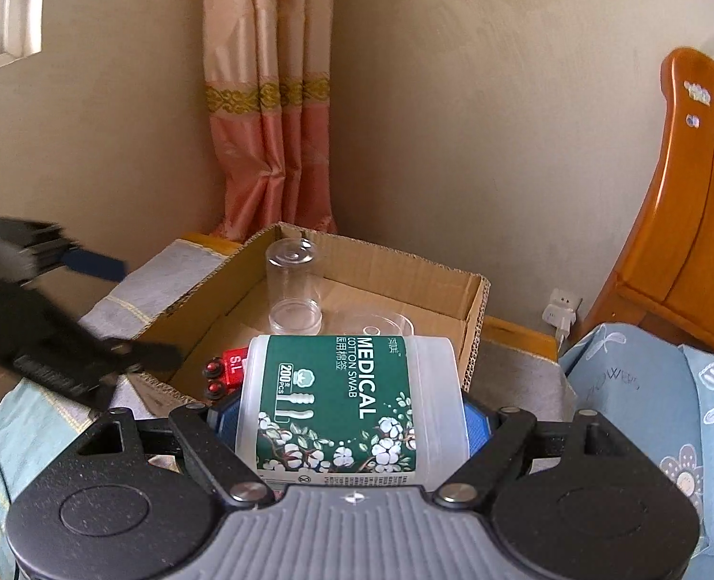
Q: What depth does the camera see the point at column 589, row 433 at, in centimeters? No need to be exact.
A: 7
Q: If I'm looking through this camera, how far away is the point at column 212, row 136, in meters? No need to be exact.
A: 0.68
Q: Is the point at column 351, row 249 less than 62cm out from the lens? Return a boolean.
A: True
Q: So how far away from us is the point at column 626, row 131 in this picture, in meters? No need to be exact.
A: 0.55
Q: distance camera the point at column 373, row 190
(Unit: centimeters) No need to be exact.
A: 94
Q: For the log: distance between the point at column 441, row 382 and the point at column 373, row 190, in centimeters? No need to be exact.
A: 88
